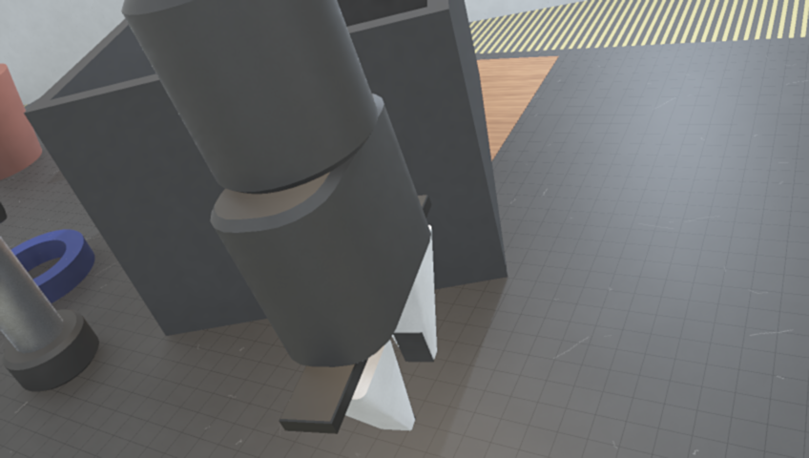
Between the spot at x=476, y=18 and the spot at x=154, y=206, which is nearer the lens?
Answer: the spot at x=154, y=206
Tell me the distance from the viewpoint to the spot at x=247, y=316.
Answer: 578 mm
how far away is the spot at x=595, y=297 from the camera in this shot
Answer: 502 mm
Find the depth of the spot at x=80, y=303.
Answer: 673 mm
